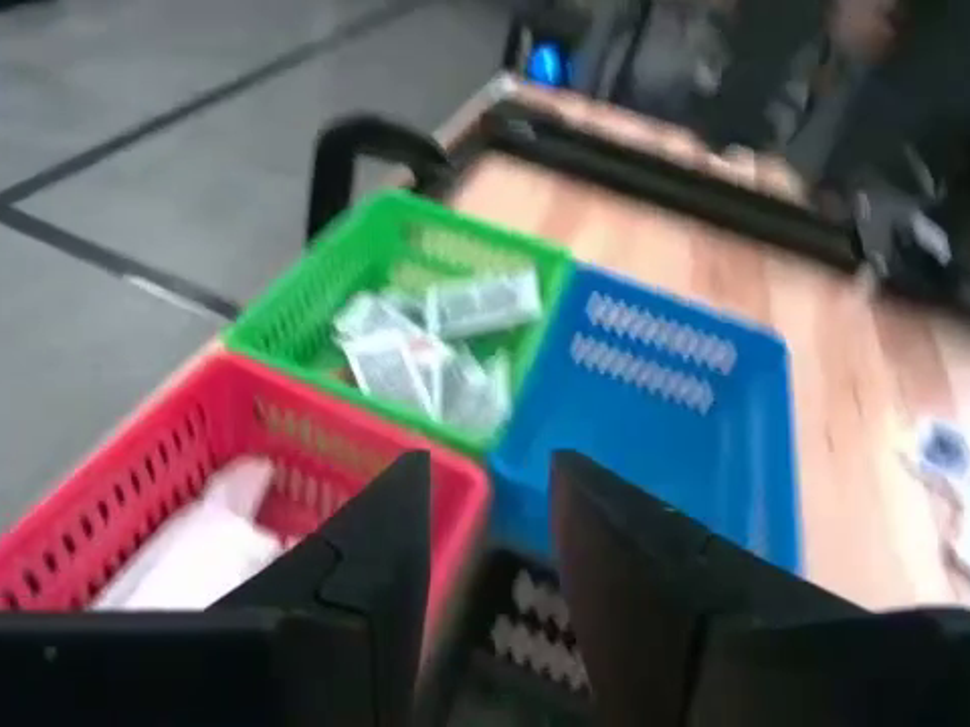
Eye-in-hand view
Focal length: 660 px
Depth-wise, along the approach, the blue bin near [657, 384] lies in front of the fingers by 0.23 m.
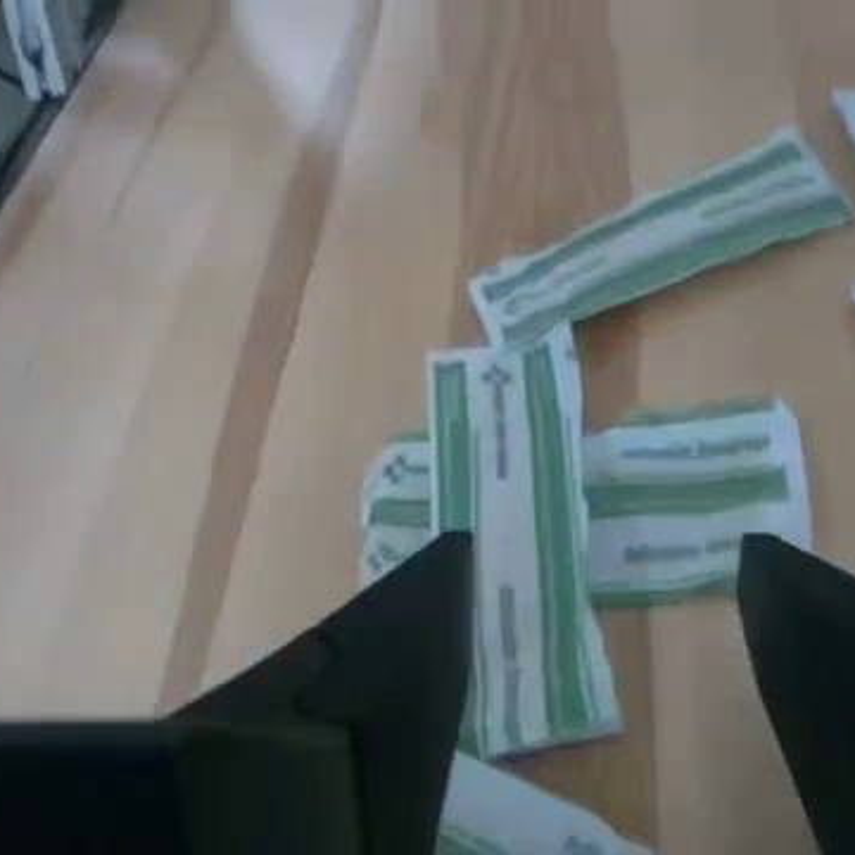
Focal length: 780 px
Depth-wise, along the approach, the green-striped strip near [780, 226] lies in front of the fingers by 0.08 m.
